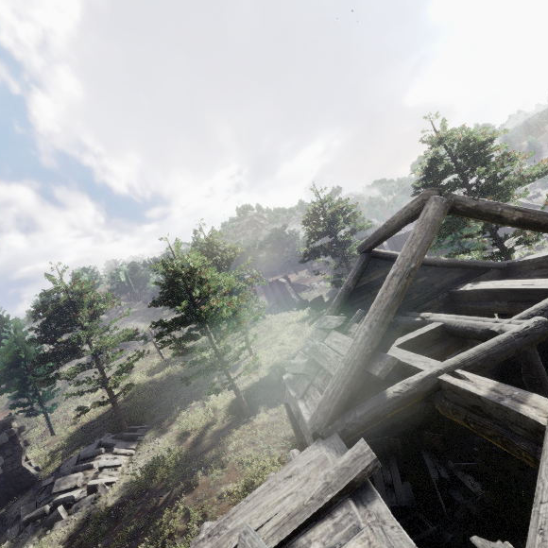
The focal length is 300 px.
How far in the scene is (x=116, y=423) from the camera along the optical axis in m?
21.1

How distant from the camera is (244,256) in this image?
2855 inches

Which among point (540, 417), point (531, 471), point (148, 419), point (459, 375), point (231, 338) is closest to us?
point (540, 417)

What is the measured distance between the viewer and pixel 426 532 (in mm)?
6631

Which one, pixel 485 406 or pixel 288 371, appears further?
pixel 288 371

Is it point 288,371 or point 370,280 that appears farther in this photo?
point 370,280

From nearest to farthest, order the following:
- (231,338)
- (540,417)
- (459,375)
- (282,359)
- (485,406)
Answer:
(540,417), (485,406), (459,375), (282,359), (231,338)

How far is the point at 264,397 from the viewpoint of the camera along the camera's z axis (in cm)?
1664

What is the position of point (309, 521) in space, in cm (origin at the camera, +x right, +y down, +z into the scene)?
(43, 302, 365)

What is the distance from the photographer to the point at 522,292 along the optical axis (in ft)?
26.3

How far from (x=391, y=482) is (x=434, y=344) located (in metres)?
4.20

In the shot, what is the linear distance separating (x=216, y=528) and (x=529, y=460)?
4571 mm

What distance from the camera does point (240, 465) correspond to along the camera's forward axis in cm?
1180

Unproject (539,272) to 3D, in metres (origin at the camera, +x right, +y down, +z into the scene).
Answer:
(8.53, -0.02, 9.97)

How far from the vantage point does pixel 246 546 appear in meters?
3.82

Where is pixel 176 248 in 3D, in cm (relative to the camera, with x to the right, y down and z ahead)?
(-519, -134, 1588)

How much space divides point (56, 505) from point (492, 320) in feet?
62.2

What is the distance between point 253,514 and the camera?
4429 mm

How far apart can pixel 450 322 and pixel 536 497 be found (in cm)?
588

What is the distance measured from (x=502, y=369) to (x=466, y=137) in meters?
11.4

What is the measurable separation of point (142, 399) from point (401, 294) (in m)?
24.4

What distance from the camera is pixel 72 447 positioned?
1988 centimetres

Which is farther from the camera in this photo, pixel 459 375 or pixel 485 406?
pixel 459 375
